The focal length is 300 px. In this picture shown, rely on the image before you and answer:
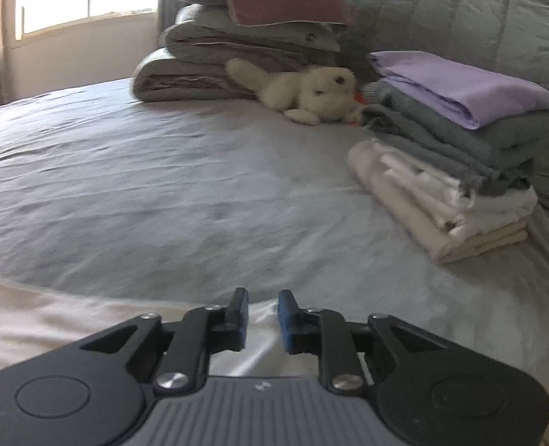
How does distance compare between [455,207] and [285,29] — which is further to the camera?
[285,29]

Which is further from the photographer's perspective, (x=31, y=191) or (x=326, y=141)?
(x=326, y=141)

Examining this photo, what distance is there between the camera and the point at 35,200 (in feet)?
0.943

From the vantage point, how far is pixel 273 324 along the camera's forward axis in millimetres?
179

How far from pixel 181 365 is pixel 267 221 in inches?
9.02

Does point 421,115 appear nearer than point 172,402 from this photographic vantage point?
No

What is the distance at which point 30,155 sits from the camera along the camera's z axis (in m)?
0.413

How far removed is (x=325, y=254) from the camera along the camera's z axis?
25.2 cm

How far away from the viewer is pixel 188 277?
0.215m

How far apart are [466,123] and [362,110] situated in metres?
0.139

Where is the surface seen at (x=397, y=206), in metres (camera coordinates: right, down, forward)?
(0.131, -0.017, 0.298)

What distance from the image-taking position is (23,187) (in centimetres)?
31.4

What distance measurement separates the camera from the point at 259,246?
0.834ft

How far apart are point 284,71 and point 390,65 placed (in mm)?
570

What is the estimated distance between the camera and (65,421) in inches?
1.41

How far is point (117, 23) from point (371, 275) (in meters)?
2.729

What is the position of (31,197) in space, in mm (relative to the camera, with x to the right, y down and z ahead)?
(-319, -34, 295)
